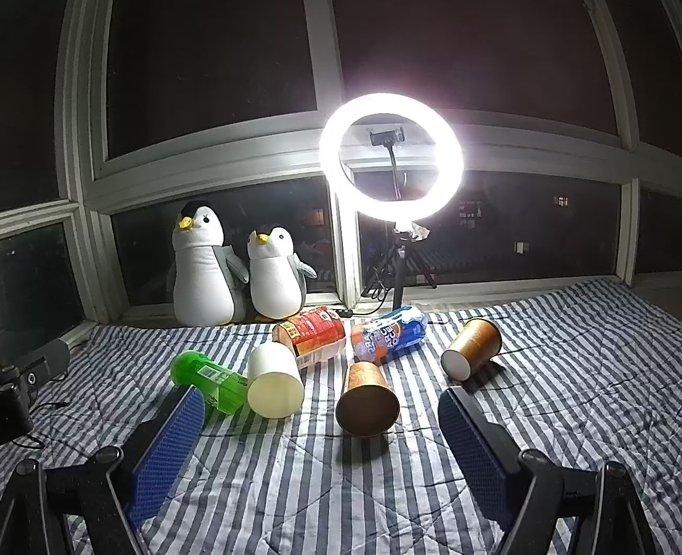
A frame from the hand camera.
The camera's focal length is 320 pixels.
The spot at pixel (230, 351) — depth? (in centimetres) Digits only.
57.9
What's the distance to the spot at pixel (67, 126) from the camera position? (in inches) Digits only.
24.0
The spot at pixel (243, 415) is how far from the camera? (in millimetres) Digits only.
405
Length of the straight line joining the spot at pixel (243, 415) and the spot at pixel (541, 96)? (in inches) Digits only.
39.5
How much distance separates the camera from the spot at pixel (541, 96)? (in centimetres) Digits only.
65.5
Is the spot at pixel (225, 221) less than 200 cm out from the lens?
Yes.
